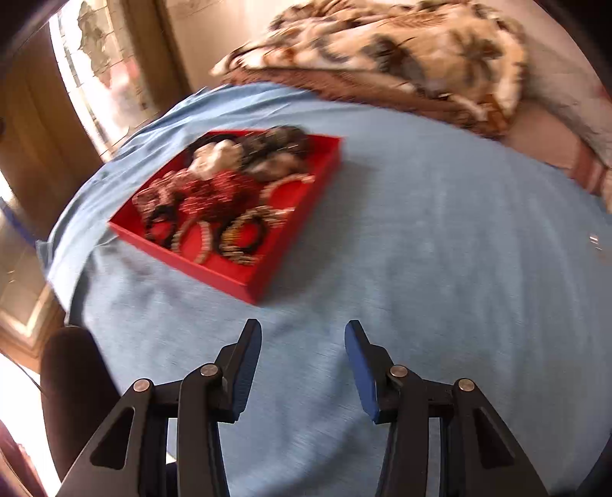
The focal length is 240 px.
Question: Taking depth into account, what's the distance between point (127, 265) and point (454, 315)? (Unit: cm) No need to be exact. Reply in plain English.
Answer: In the real scene, point (127, 265) and point (454, 315) are separated by 33 cm, point to point.

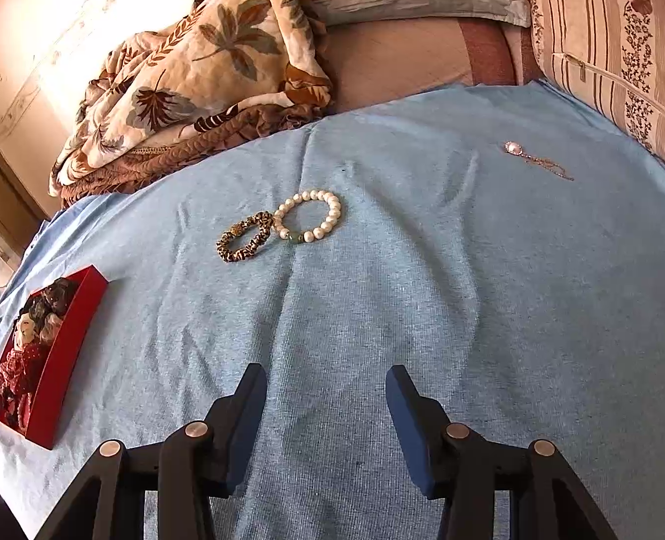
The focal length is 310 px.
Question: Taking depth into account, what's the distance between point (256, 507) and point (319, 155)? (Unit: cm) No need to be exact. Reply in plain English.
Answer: In the real scene, point (256, 507) and point (319, 155) are separated by 36 cm, point to point.

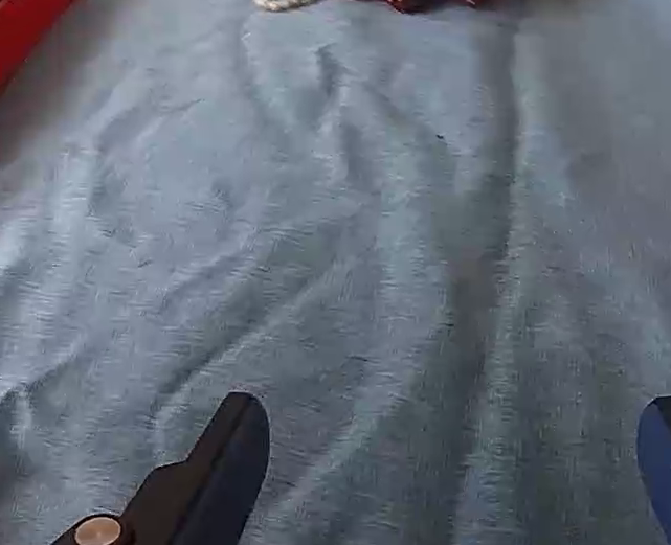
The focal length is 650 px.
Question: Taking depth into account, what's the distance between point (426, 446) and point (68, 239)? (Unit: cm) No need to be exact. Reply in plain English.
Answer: In the real scene, point (426, 446) and point (68, 239) are separated by 15 cm, point to point.

